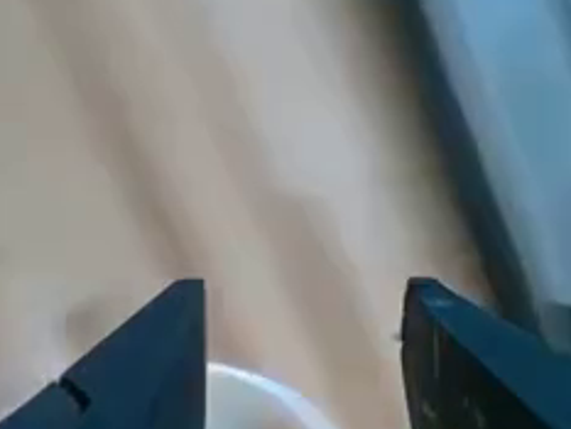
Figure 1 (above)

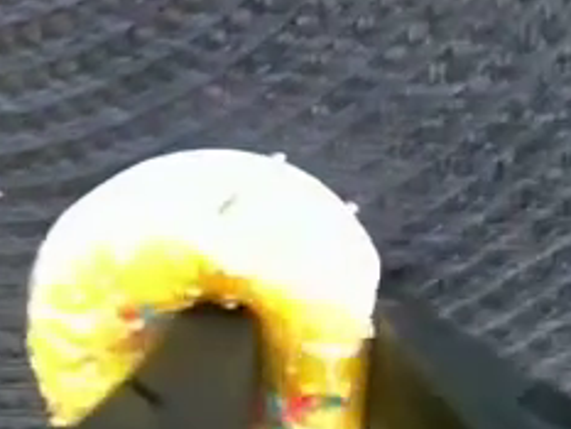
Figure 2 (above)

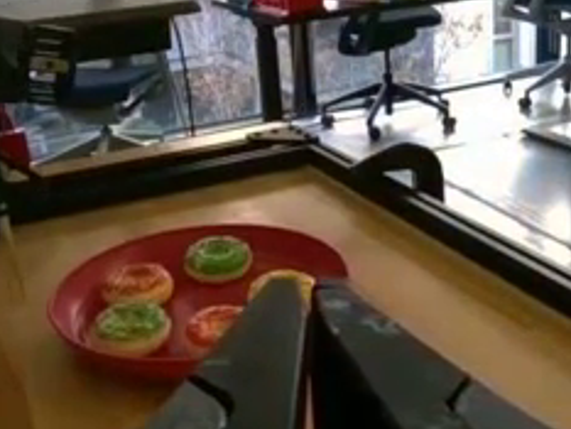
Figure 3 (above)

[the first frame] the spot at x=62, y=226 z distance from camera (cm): 26
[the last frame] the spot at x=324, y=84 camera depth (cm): 362
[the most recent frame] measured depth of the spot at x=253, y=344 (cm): 8
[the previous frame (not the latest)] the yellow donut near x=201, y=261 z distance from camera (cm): 9
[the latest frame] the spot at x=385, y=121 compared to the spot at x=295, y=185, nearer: spot at x=295, y=185
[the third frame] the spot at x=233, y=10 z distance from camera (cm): 252
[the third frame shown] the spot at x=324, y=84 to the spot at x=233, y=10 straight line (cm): 115
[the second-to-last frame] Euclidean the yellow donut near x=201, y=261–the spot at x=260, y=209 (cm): 1
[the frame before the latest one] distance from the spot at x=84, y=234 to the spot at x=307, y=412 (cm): 3
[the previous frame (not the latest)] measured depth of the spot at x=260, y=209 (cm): 9
